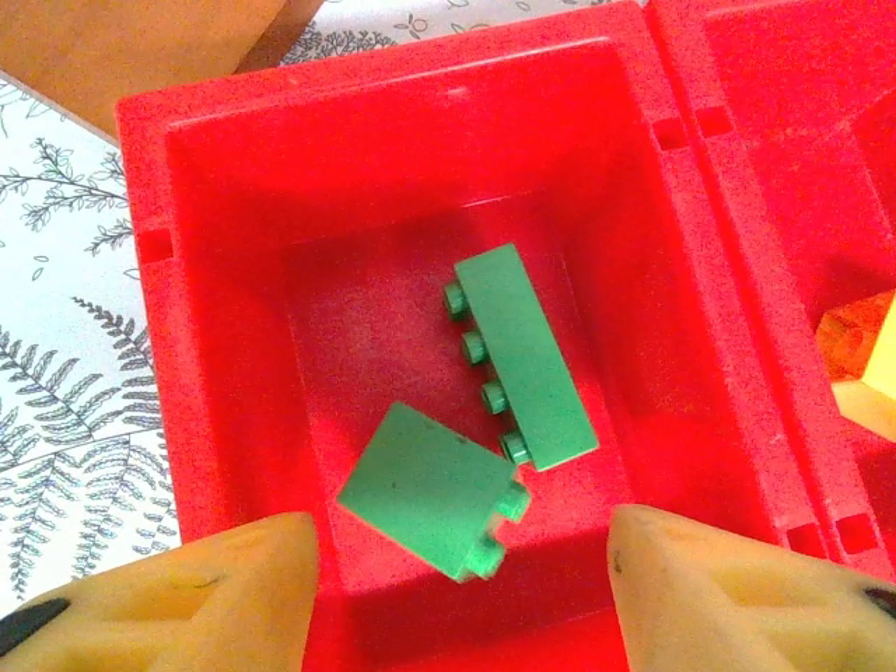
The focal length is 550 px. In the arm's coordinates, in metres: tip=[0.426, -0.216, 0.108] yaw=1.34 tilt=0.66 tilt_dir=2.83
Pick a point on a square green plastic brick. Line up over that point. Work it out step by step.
Square green plastic brick: at (427, 490)
Where the gripper would land: (450, 507)
Error right in the image ≈ -0.006 m
Error up in the image ≈ 0.005 m
Image right, in the arm's axes = (cos(yaw), sin(yaw)) = (cos(1.34), sin(1.34)) = (0.229, 0.973)
Image up, in the arm's axes = (-sin(yaw), cos(yaw)) = (-0.973, 0.229)
Move = error right · image right + error up · image up = -0.006 · (0.229, 0.973) + 0.005 · (-0.973, 0.229) = (-0.006, -0.005) m
New position = tip + move = (0.426, -0.216) + (-0.006, -0.005) = (0.420, -0.221) m
Distance to move = √((-0.006)² + (-0.005)²) = 0.008 m
Lined up before the move (within 0.02 m)? 0.008 < 0.02, so yes
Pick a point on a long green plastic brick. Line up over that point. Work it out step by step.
Long green plastic brick: at (525, 357)
Where the gripper would land: (450, 507)
Error right in the image ≈ 0.021 m
Error up in the image ≈ 0.041 m
Image right, in the arm's axes = (cos(yaw), sin(yaw)) = (cos(1.34), sin(1.34)) = (0.229, 0.973)
Image up, in the arm's axes = (-sin(yaw), cos(yaw)) = (-0.973, 0.229)
Move = error right · image right + error up · image up = 0.021 · (0.229, 0.973) + 0.041 · (-0.973, 0.229) = (-0.035, 0.030) m
New position = tip + move = (0.426, -0.216) + (-0.035, 0.030) = (0.391, -0.186) m
Distance to move = √((-0.035)² + 0.030²) = 0.046 m
Lined up before the move (within 0.02 m)? 0.046 ≥ 0.02, so no
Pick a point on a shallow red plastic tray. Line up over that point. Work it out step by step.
Shallow red plastic tray: at (212, 126)
Where the gripper would land: (450, 507)
Error right in the image ≈ -0.053 m
Error up in the image ≈ 0.084 m
Image right, in the arm's axes = (cos(yaw), sin(yaw)) = (cos(1.34), sin(1.34)) = (0.229, 0.973)
Image up, in the arm's axes = (-sin(yaw), cos(yaw)) = (-0.973, 0.229)
Move = error right · image right + error up · image up = -0.053 · (0.229, 0.973) + 0.084 · (-0.973, 0.229) = (-0.094, -0.032) m
New position = tip + move = (0.426, -0.216) + (-0.094, -0.032) = (0.332, -0.248) m
Distance to move = √((-0.094)² + (-0.032)²) = 0.099 m
Lined up before the move (within 0.02 m)? 0.099 ≥ 0.02, so no
